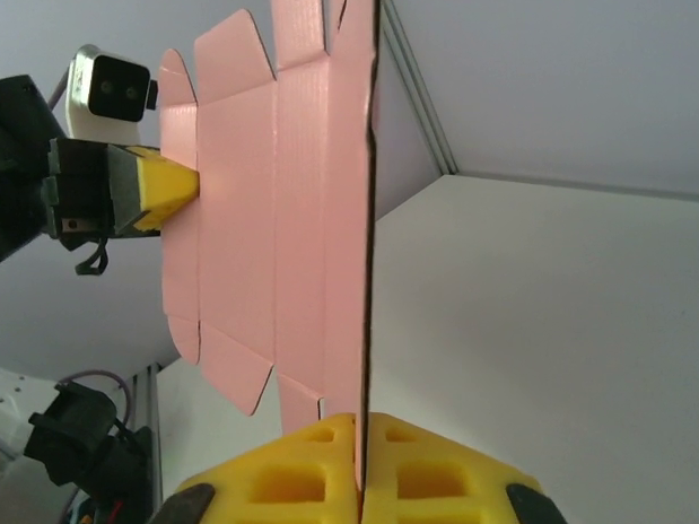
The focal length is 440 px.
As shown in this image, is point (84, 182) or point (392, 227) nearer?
point (84, 182)

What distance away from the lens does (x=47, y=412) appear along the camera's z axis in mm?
498

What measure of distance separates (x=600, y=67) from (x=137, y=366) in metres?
0.897

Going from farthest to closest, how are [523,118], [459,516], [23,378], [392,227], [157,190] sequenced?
[392,227] → [523,118] → [23,378] → [157,190] → [459,516]

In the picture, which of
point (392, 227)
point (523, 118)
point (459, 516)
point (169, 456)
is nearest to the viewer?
point (459, 516)

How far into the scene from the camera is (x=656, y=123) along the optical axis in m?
0.538

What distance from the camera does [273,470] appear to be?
0.229 ft

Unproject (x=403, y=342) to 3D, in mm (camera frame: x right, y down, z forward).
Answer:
(68, 101, 552)

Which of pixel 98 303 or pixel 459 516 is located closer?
pixel 459 516

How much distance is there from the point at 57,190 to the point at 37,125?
0.093 metres

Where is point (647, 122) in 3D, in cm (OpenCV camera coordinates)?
(37.6, -17.6, 54.7)

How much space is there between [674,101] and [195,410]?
2.458 feet

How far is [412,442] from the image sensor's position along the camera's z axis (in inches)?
3.03

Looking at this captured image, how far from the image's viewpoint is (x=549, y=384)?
400mm

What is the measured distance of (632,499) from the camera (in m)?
0.293

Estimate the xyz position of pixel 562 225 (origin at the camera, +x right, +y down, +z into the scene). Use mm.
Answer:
(289, -50, 591)

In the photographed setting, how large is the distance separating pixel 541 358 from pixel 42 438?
54.2 centimetres

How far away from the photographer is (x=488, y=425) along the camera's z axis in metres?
0.396

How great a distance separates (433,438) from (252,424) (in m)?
0.535

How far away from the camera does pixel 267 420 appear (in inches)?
21.70

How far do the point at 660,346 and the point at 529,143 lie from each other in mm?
469

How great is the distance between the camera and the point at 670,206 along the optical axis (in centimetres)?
51.8

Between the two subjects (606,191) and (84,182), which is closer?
(84,182)
